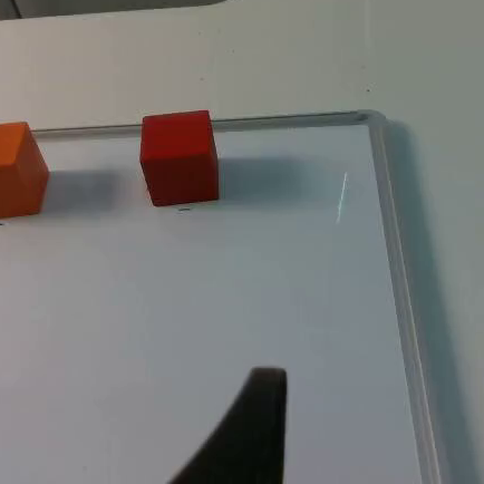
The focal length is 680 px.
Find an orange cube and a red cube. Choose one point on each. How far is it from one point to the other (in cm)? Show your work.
Orange cube: at (3, 174), depth ≈ 48.7 cm
Red cube: at (178, 157), depth ≈ 48.2 cm
Gap across the image ≈ 12.5 cm
Depth gap = 48.7 − 48.2 = 0.5 cm
Straight-line distance = √(gap across the image² + depth gap²) = √(12.5² + 0.5²) = 12.5 cm
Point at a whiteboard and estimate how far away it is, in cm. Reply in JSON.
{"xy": [117, 317], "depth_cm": 45.1}
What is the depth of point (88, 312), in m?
0.455
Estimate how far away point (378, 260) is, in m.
0.473
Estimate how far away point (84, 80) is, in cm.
63.5
